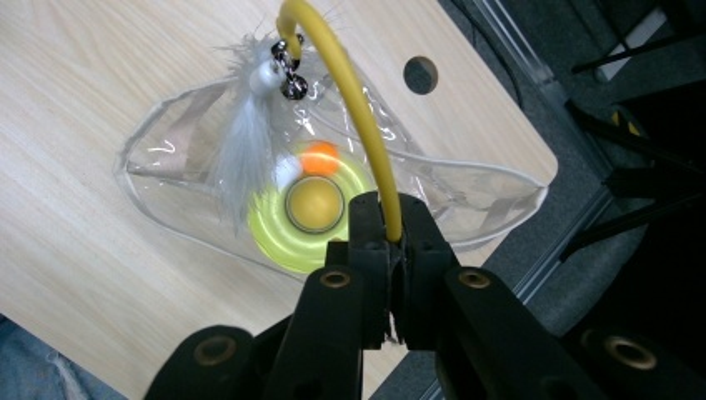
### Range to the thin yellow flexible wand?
7.3 centimeters

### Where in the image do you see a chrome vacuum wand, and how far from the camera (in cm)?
Can't see any chrome vacuum wand

